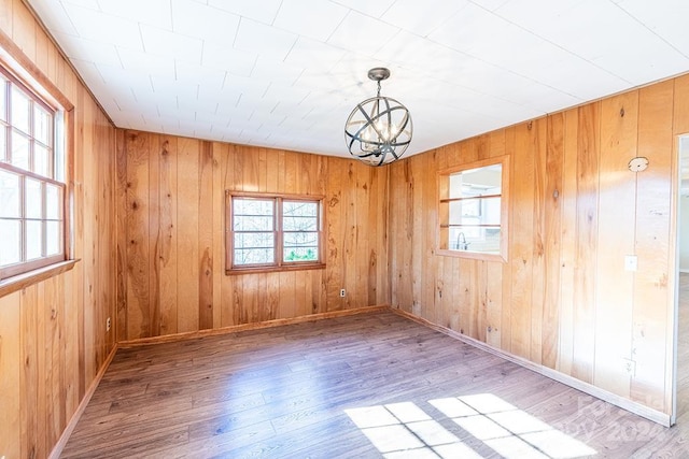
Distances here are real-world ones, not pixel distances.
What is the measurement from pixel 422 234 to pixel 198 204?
3050mm

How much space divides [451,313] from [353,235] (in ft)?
6.05

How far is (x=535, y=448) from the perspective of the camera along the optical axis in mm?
1920

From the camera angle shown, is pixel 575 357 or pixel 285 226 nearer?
pixel 575 357

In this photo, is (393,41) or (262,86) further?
(262,86)

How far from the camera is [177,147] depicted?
3730mm

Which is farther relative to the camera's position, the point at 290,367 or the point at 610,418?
the point at 290,367

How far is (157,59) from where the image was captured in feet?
6.50

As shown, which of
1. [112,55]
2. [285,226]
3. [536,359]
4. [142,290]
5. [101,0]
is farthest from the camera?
[285,226]

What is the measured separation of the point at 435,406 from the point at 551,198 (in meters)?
2.15

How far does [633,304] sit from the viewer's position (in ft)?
7.66

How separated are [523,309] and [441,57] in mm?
2557

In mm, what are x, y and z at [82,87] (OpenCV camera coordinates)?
(-1983, -1075, 2307)

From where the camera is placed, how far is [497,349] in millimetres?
3344

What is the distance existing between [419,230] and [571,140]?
214 cm

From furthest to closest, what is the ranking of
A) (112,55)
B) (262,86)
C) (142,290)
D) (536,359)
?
(142,290) > (536,359) > (262,86) > (112,55)

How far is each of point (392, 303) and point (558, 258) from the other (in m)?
2.71

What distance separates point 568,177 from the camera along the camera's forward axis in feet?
9.00

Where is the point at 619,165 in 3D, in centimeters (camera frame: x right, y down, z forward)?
(218, -51, 242)

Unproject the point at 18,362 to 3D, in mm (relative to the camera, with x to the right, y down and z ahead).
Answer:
(-1524, 625, 1427)

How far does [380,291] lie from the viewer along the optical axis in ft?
16.8

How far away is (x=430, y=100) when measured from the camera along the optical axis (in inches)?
103

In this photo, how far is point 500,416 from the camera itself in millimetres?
2248
